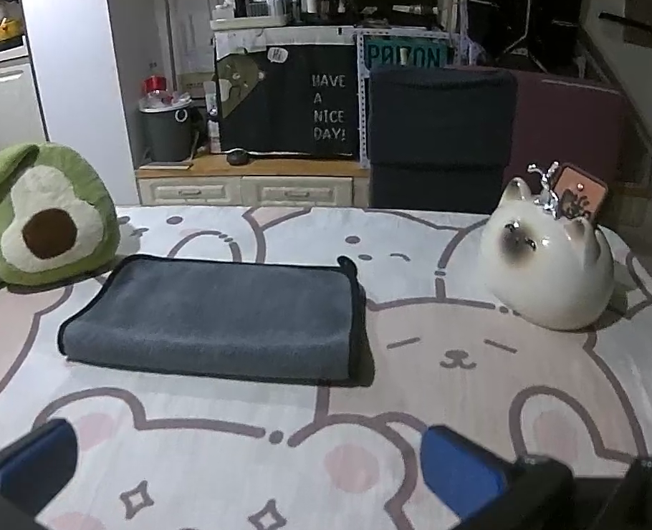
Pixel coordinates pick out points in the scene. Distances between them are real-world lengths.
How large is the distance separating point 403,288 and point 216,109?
1925mm

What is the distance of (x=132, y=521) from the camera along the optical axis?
1.114 feet

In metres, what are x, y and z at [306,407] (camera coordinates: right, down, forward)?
(-0.016, 0.122, 0.448)

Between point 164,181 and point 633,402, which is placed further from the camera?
point 164,181

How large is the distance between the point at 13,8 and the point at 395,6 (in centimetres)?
186.4

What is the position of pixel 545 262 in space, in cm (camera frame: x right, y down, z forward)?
(22.7, -0.6, 51.6)

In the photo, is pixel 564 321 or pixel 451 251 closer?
pixel 564 321

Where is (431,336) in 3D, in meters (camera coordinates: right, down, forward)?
(0.108, 0.070, 0.530)

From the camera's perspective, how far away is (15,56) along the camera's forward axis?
6.707ft

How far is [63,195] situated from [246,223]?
0.256m

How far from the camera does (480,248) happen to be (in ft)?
2.031

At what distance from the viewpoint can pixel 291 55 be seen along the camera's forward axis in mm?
2106

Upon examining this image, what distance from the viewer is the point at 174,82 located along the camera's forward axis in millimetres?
2481

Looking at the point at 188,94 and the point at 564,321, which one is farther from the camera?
the point at 188,94

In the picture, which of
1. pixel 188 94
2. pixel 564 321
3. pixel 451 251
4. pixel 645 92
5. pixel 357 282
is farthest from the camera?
pixel 188 94

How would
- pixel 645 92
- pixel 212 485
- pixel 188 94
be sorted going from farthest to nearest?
pixel 188 94, pixel 645 92, pixel 212 485

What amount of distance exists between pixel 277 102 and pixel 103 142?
816mm

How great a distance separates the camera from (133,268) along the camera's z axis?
62.1 cm

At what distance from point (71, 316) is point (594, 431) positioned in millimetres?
557

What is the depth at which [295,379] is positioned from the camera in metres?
0.475

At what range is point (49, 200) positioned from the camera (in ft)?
1.921

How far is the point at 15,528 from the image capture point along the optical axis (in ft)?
0.192

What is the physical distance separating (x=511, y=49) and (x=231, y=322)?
1.832 meters
